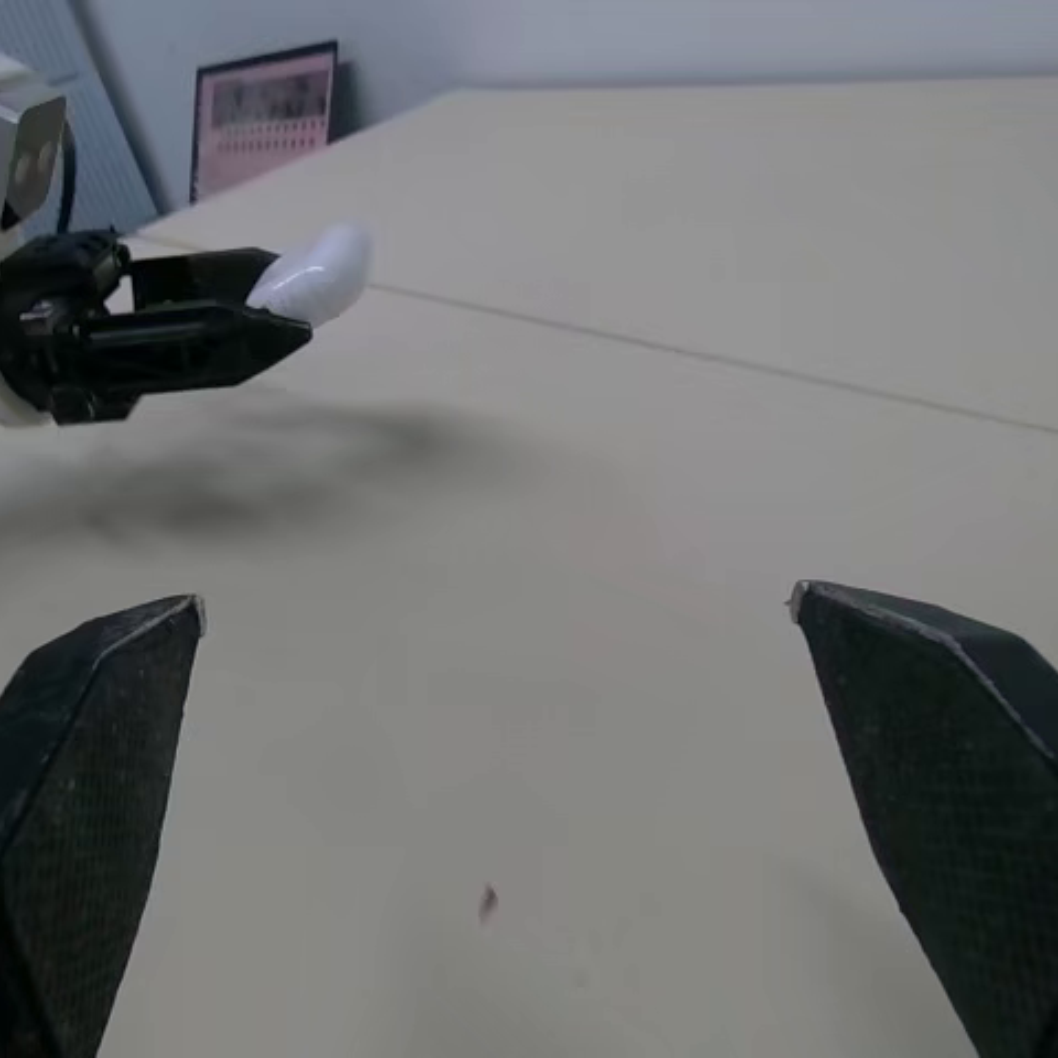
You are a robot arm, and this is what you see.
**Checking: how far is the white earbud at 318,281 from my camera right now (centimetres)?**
28.4

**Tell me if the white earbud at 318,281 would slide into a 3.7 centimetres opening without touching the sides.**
yes

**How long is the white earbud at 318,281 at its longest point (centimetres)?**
4.2

